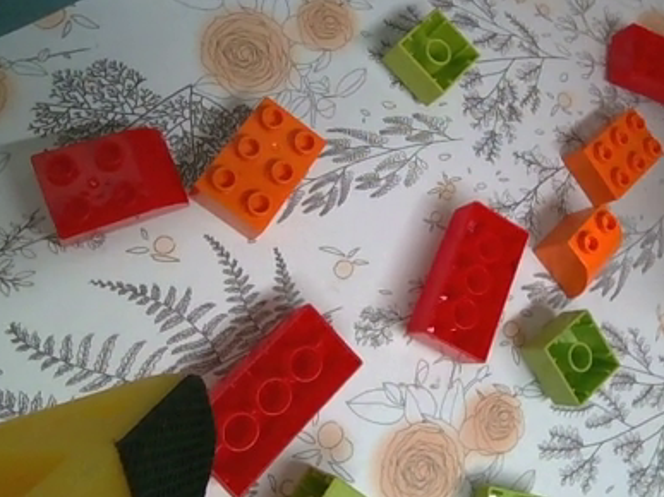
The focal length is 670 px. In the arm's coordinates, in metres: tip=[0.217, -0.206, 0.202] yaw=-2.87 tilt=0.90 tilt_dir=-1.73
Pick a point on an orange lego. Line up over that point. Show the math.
Orange lego: pixel (273, 149)
Going straight down, the gripper lands at: (224, 401)
Error right in the image ≈ 0.011 m
Error up in the image ≈ 0.095 m
Image right, in the arm's axes = (cos(yaw), sin(yaw)) = (cos(-2.87), sin(-2.87)) = (-0.963, -0.268)
Image up, in the arm's axes = (-sin(yaw), cos(yaw)) = (0.268, -0.963)
Move = error right × image right + error up × image up = 0.011 × (-0.963, -0.268) + 0.095 × (0.268, -0.963) = (0.015, -0.094) m
Target = tip + move = (0.217, -0.206) + (0.015, -0.094) = (0.232, -0.300) m
Length of the move = √(0.015² + (-0.094)²) = 0.095 m
Lined up before moving (within 0.02 m)? 0.095 ≥ 0.02, so no
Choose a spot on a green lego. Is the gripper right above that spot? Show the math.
Green lego: pixel (433, 55)
Going straight down, the gripper lands at: (224, 401)
Error right in the image ≈ 0.085 m
Error up in the image ≈ 0.157 m
Image right, in the arm's axes = (cos(yaw), sin(yaw)) = (cos(-2.87), sin(-2.87)) = (-0.963, -0.268)
Image up, in the arm's axes = (-sin(yaw), cos(yaw)) = (0.268, -0.963)
Move = error right × image right + error up × image up = 0.085 × (-0.963, -0.268) + 0.157 × (0.268, -0.963) = (-0.040, -0.174) m
Target = tip + move = (0.217, -0.206) + (-0.040, -0.174) = (0.177, -0.380) m
Length of the move = √((-0.040)² + (-0.174)²) = 0.179 m
Lined up (within 0.02 m)? 0.179 ≥ 0.02, so no
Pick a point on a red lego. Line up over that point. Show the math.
Red lego: pixel (458, 307)
Going straight down, the gripper lands at: (224, 401)
Error right in the image ≈ 0.093 m
Error up in the image ≈ 0.036 m
Image right, in the arm's axes = (cos(yaw), sin(yaw)) = (cos(-2.87), sin(-2.87)) = (-0.963, -0.268)
Image up, in the arm's axes = (-sin(yaw), cos(yaw)) = (0.268, -0.963)
Move = error right × image right + error up × image up = 0.093 × (-0.963, -0.268) + 0.036 × (0.268, -0.963) = (-0.080, -0.060) m
Target = tip + move = (0.217, -0.206) + (-0.080, -0.060) = (0.137, -0.266) m
Length of the move = √((-0.080)² + (-0.060)²) = 0.100 m
Lined up before moving (within 0.02 m)? 0.100 ≥ 0.02, so no
